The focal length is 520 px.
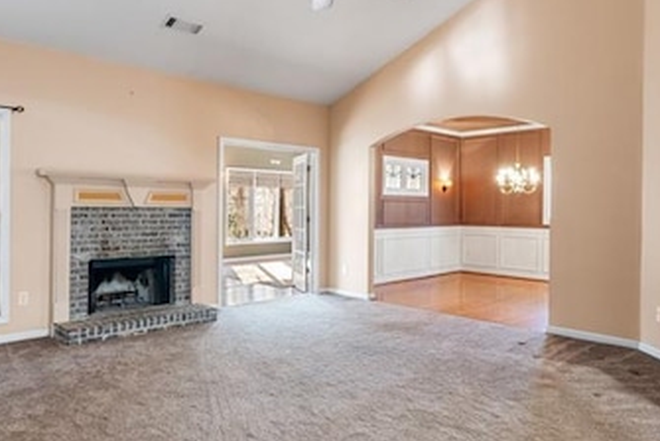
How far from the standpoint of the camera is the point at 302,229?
7897 mm

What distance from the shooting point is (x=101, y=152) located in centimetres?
545

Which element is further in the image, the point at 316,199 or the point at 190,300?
the point at 316,199

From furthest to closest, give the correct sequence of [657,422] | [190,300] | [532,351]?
[190,300] > [532,351] > [657,422]

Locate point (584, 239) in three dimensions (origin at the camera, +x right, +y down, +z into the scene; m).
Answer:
(2.46, 0.18, 5.06)

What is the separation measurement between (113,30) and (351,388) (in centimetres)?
400

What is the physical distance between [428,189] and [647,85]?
16.9 feet

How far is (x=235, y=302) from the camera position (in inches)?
276

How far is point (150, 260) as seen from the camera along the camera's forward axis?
5937 millimetres

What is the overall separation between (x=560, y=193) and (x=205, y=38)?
400 centimetres

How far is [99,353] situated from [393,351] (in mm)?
2594

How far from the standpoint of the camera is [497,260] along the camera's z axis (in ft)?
31.9

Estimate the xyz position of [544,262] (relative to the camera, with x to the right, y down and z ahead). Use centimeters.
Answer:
(372, 74, 905)

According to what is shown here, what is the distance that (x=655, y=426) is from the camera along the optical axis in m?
3.12

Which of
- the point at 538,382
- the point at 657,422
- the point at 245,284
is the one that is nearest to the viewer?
the point at 657,422

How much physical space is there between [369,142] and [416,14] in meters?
1.88

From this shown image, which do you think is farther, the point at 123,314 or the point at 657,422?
the point at 123,314

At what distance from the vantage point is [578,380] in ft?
12.8

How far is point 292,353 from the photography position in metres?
4.60

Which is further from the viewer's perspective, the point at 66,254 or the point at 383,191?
the point at 383,191

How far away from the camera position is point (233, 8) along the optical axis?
199 inches

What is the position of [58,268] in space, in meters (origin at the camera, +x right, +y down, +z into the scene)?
(-2.70, 0.48, 5.10)

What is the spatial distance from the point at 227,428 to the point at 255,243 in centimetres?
906
